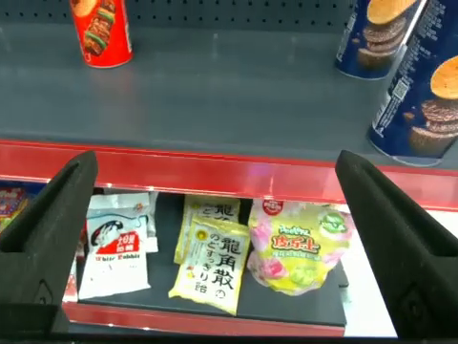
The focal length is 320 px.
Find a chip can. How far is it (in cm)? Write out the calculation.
Location: (381, 18)
Endpoints: (348, 22), (401, 44)
Apparent span = √((401 - 348)² + (44 - 22)²) = 57 px
Real span ≈ 6.3 cm
Distance from the camera = focal length · real span / apparent span = 320 · 6.3 / 57 = 35.4 cm
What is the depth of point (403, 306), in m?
0.084
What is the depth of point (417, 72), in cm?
23.9
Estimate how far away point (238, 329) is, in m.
0.609
